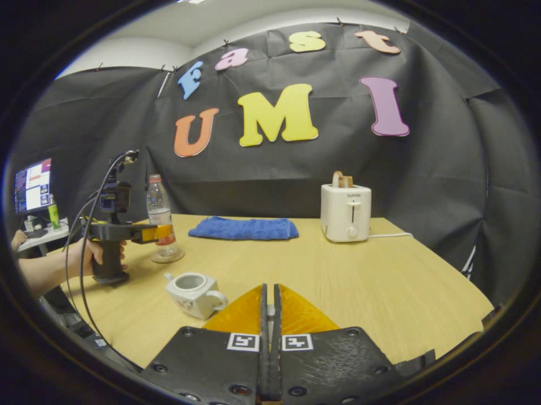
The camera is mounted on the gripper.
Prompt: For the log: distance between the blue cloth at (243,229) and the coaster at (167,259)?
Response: 10.7 inches

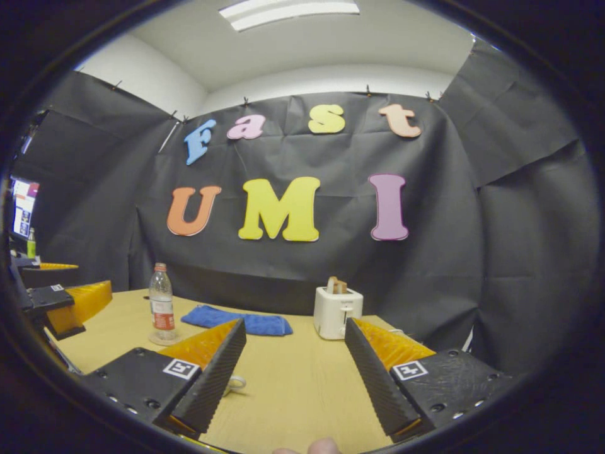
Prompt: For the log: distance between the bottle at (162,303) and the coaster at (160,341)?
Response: 5.0 inches

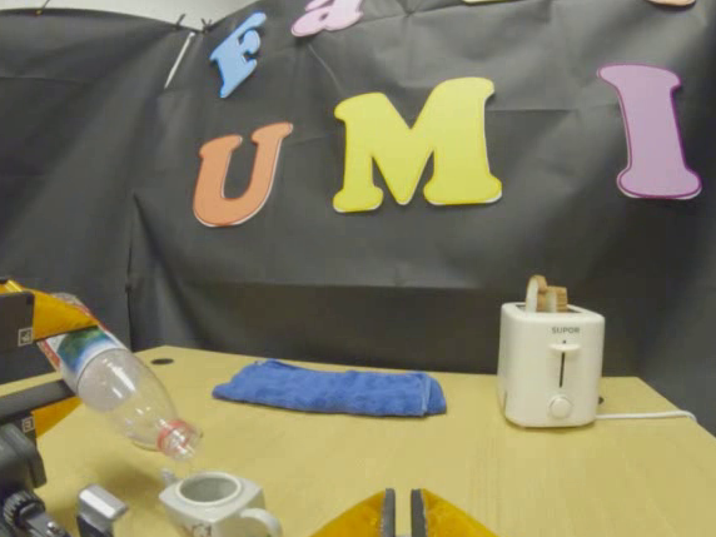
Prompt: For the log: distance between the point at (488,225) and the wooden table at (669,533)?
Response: 23.3 inches

